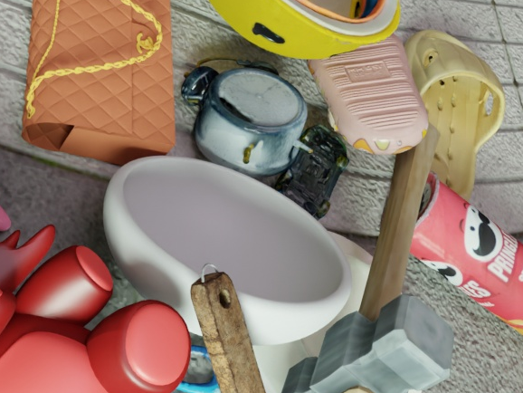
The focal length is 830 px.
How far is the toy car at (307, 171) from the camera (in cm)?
70.8
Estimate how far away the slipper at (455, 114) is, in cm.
85.2
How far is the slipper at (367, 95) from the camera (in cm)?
76.5
